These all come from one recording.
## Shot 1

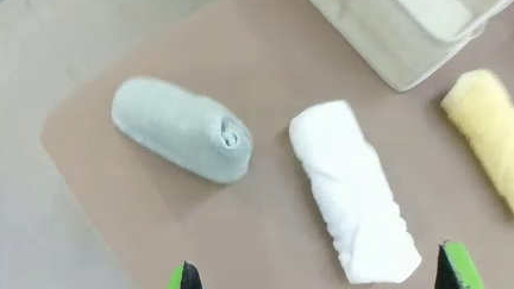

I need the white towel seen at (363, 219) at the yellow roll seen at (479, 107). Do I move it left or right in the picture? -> right
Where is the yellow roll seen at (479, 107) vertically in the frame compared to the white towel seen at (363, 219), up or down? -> up
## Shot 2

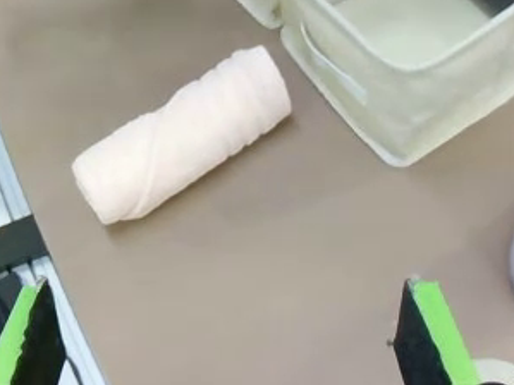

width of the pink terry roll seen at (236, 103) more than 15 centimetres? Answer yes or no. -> No.
